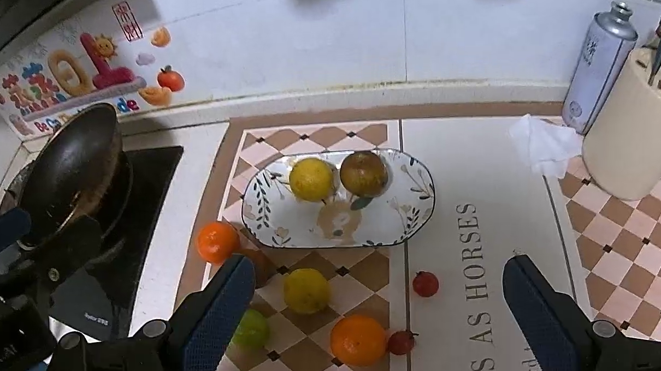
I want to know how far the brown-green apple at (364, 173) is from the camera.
43.9cm
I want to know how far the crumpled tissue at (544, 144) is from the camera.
50.4cm
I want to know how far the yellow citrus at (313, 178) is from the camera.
43.6cm
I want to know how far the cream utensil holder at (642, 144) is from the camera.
35.8cm
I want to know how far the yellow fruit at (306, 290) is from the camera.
35.9cm
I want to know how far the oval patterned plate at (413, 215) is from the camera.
44.8cm
